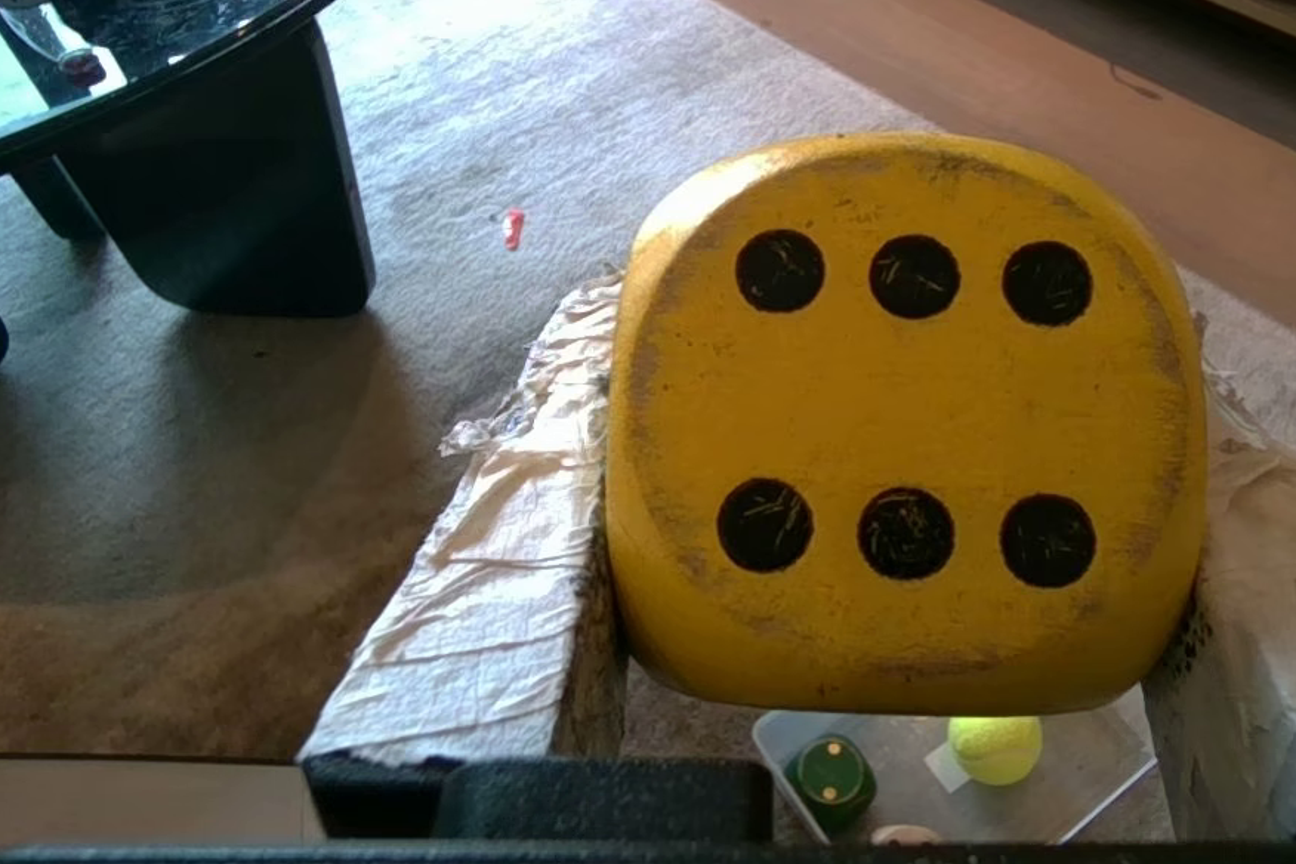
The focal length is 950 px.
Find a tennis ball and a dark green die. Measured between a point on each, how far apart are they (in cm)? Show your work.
Tennis ball: pixel (996, 750), depth: about 66.6 cm
Dark green die: pixel (829, 777), depth: about 65.7 cm
Offset across the image: about 11.9 cm
Depth offset = 66.6 - 65.7 = 0.9 cm
Total distance = sqrt(offset across the image^2 + depth offset^2) = sqrt(11.9^2 + 0.9^2) = 11.9 cm
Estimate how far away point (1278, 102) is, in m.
1.306
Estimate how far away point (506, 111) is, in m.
1.289
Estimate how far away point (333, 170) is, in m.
0.878
